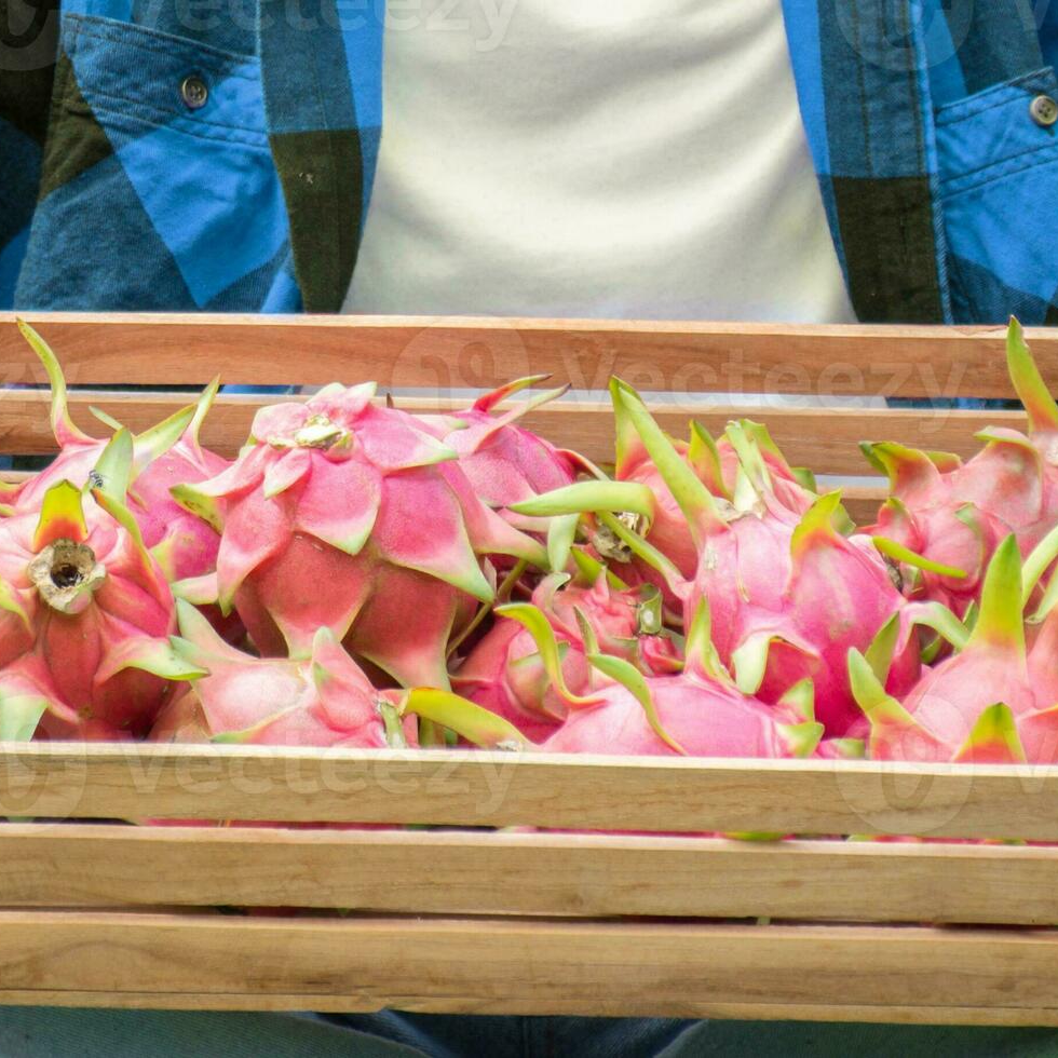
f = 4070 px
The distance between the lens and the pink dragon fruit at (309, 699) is 1.40 m.
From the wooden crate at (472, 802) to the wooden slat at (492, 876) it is 0.03 m.
